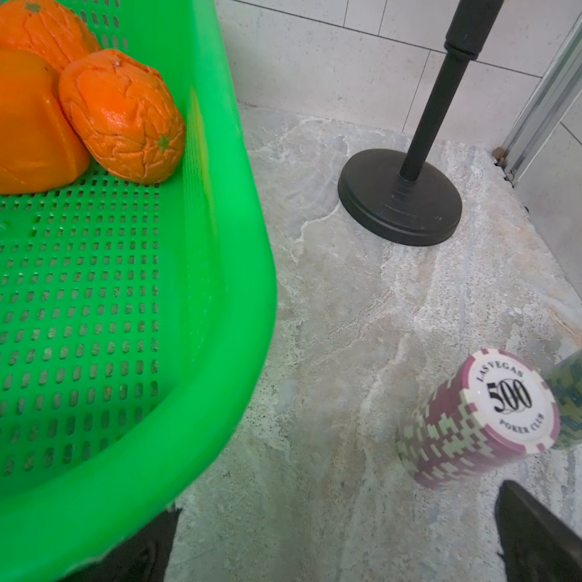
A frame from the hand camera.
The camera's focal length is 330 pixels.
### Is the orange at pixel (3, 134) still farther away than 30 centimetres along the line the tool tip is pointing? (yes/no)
no

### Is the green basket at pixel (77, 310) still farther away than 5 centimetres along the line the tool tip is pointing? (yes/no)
yes

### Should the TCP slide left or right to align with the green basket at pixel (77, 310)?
left

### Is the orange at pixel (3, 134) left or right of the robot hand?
left

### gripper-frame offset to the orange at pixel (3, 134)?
18.4 centimetres left / 8.8 centimetres up / 14.0 centimetres forward

